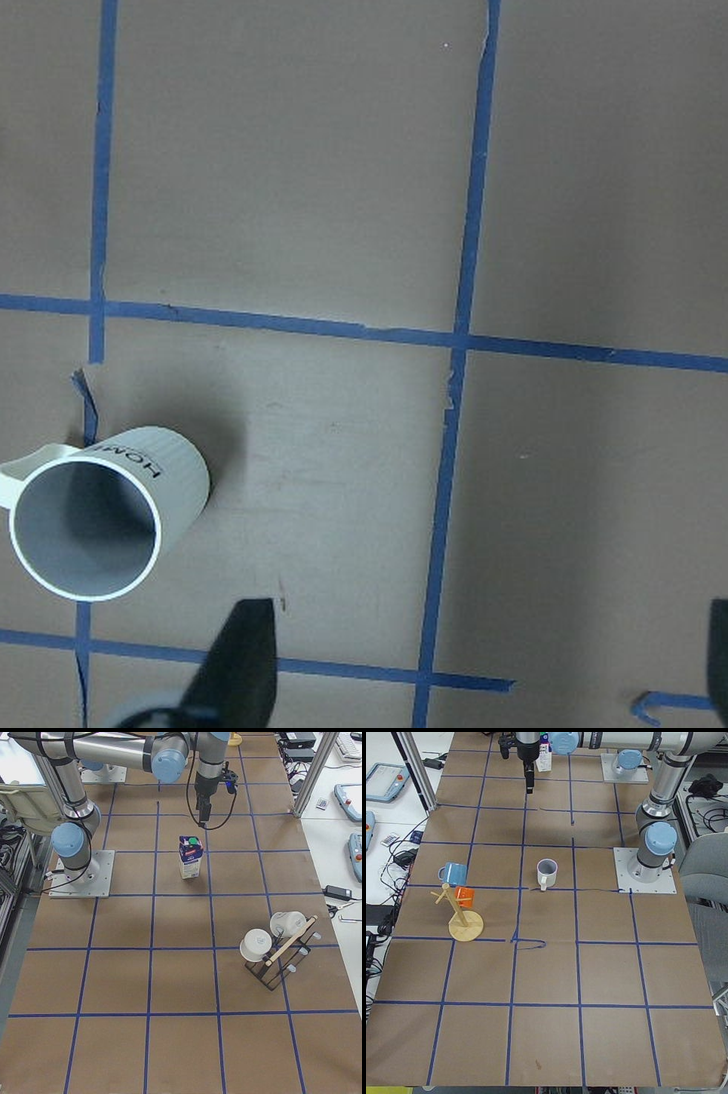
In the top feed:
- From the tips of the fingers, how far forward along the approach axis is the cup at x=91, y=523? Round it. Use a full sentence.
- The forward distance from the fingertips along the gripper's axis to the cup at x=91, y=523 is 0.29 m.
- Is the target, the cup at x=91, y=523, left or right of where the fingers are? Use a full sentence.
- The cup at x=91, y=523 is positioned to the gripper's left.
